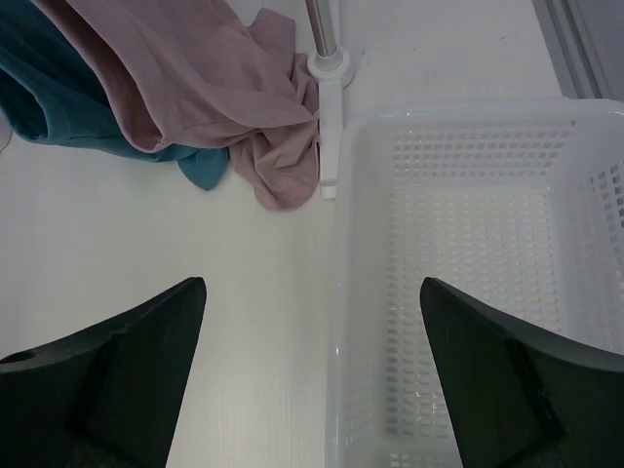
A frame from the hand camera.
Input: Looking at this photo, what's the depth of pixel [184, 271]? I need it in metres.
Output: Somewhere near 0.457 m.
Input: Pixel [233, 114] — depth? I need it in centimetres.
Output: The depth is 37.0 cm.
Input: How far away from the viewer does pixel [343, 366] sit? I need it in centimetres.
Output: The depth is 29.7 cm.
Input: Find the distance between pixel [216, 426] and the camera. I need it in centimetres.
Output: Close to 40.2 cm.
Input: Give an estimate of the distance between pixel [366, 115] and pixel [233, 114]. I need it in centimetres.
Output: About 12.8 cm, straight-line.
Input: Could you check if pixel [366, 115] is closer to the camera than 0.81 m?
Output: Yes.
